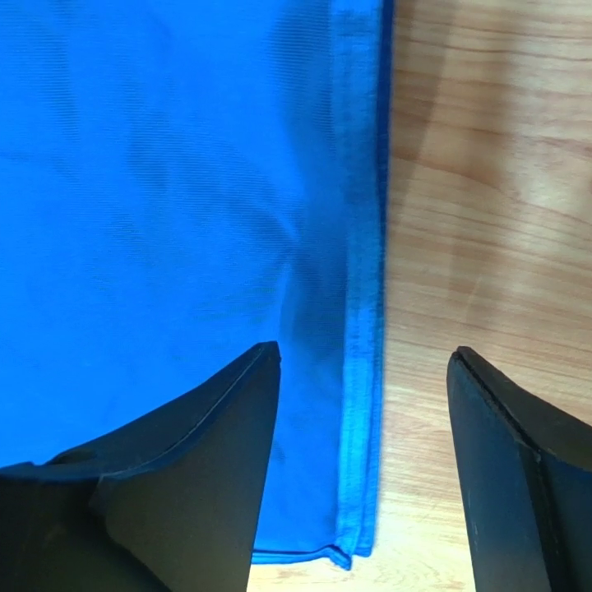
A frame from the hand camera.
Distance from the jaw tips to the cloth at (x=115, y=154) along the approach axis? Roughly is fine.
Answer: 32 mm
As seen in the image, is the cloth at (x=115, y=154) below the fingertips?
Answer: no
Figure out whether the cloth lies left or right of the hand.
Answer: left
